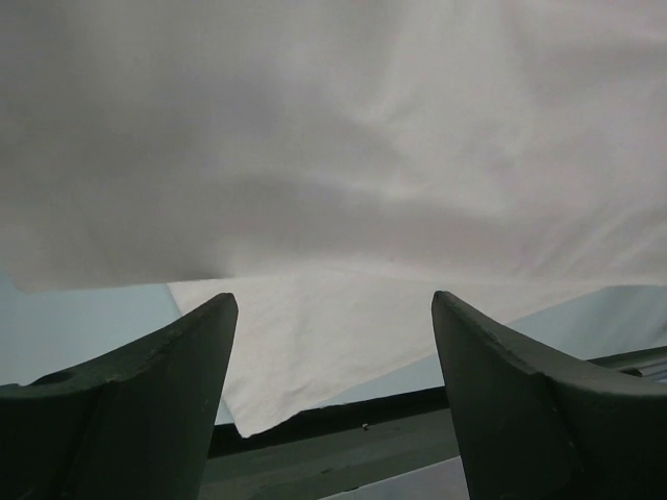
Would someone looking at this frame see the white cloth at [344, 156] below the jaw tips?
Nope.

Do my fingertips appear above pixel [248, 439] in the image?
Yep.

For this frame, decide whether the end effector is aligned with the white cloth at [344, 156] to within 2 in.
Yep

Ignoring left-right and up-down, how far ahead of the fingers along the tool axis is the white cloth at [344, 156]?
0.055 m ahead.

